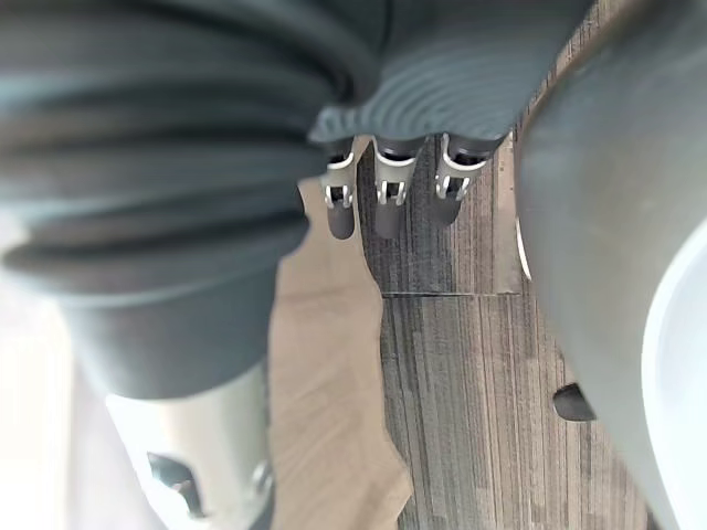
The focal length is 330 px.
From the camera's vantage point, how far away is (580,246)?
0.341ft

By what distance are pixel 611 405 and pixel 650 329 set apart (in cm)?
3.5

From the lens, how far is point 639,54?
79 mm

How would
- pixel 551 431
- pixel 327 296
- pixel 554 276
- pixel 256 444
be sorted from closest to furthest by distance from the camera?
pixel 256 444 < pixel 554 276 < pixel 327 296 < pixel 551 431

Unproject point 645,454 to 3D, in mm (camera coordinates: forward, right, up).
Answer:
(97, 89, -52)

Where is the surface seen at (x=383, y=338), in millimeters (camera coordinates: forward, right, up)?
(691, 81, -125)

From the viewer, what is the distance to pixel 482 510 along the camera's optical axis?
0.690 m

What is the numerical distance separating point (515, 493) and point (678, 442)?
721 mm

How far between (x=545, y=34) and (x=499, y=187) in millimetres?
559

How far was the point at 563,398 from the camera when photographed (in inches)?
22.96

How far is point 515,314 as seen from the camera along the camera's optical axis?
592 millimetres

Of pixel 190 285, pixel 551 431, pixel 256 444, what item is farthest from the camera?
pixel 551 431

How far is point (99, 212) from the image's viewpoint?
1.94 inches

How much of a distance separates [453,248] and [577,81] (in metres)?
0.525

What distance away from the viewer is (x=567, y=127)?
0.104 metres

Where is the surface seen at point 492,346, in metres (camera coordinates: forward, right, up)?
(0.618, 0.273, -0.126)

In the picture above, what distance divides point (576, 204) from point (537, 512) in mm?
793

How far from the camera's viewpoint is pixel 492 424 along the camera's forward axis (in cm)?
64.7

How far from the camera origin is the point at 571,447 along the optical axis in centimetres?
60.2

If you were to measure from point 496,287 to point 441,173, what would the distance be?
52.1cm

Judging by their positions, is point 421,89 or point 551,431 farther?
point 551,431

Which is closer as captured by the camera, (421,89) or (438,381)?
(421,89)

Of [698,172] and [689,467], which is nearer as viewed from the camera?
[698,172]
